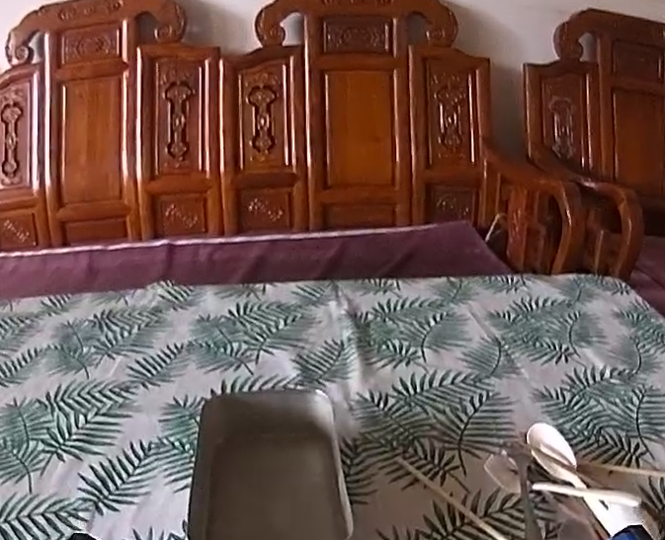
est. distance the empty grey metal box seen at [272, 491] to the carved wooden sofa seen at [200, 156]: 1.17 m
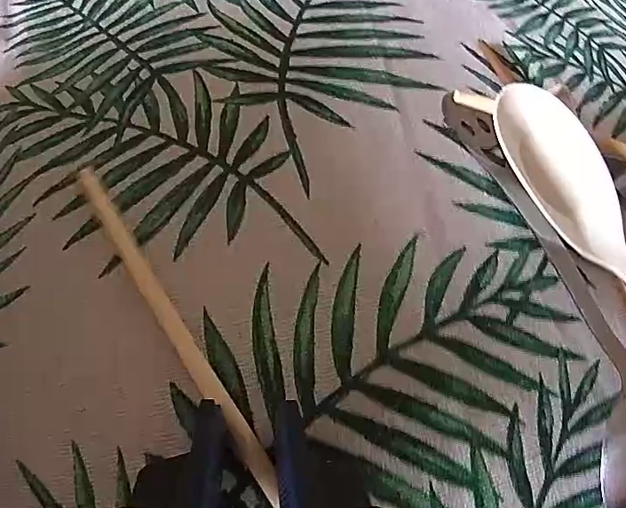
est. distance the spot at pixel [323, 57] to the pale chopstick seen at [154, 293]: 0.11 m
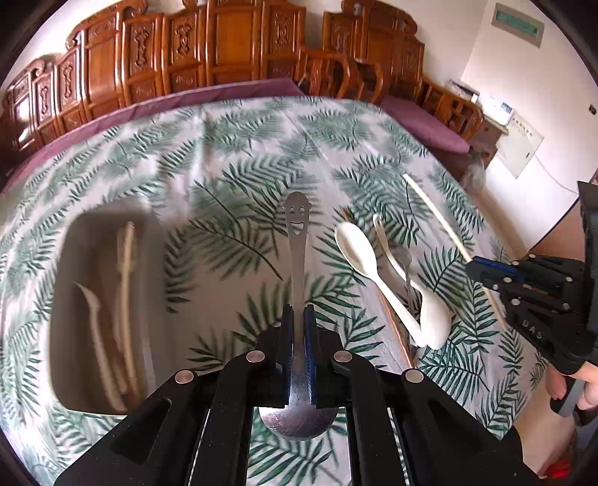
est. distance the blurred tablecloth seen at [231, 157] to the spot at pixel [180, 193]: 0.10 m
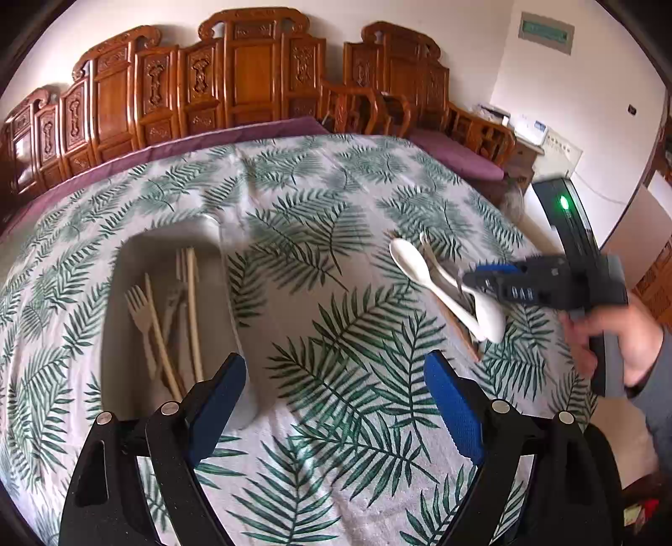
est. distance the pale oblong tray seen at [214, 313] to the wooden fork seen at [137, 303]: 0.09 m
